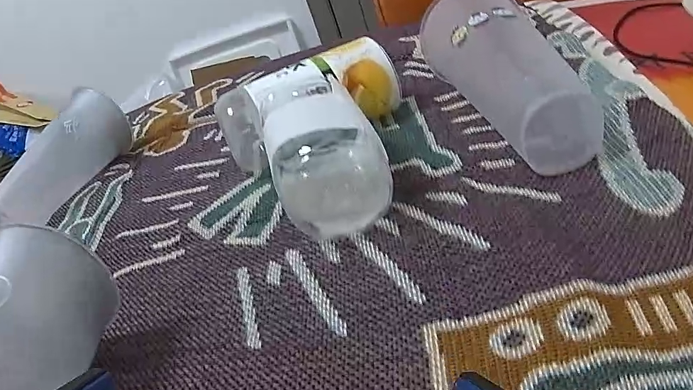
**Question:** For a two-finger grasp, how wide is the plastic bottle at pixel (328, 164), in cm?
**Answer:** 6.0

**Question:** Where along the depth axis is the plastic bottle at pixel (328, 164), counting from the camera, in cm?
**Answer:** 26.7

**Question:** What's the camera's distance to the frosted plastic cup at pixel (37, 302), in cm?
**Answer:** 21.7

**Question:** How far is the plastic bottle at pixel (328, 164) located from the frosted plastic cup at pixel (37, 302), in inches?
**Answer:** 6.2

